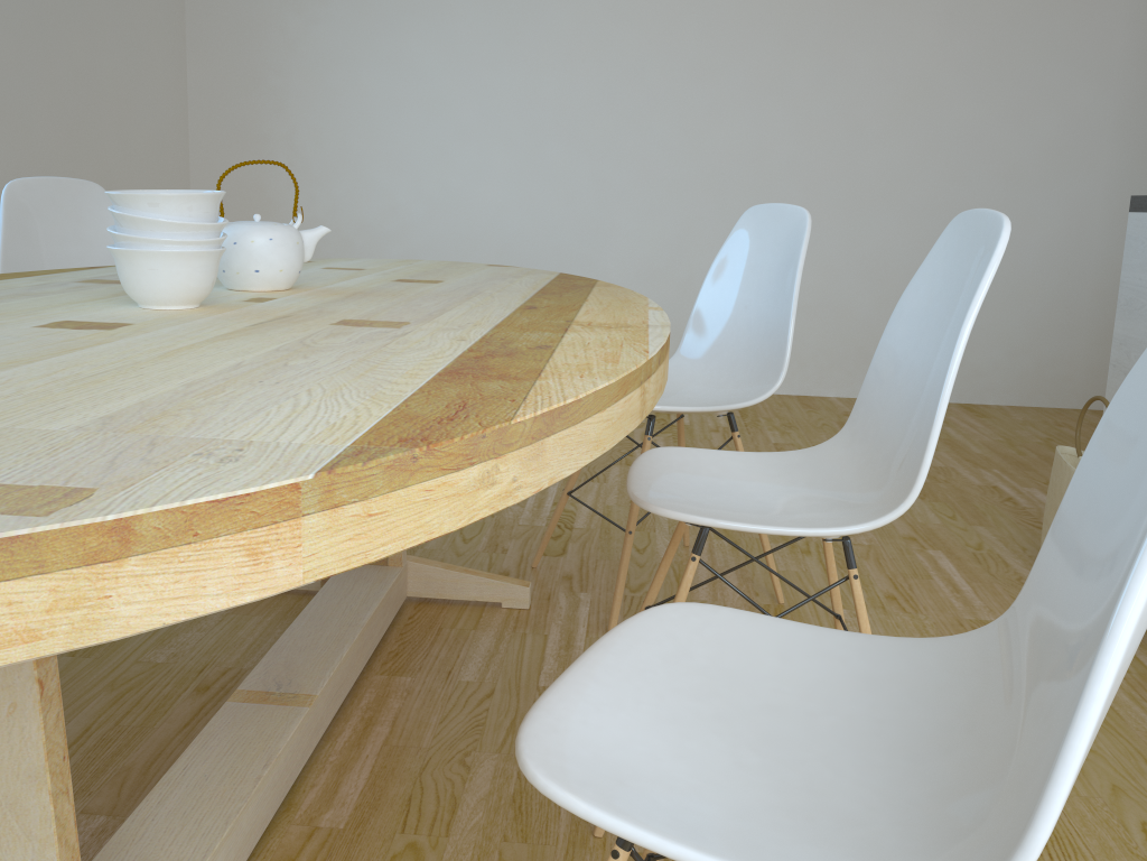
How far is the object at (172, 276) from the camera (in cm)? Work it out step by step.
Opposite edges: (107, 247), (223, 249)
Physical span ≈ 15.9 cm
Span in pixels = sqrt((223 - 107)^2 + (249 - 247)^2) = 116 px
Focal length ≈ 990 px
Distance from the camera = focal length * physical span / span in pixels = 990 * 15.9 / 116 = 135.7 cm
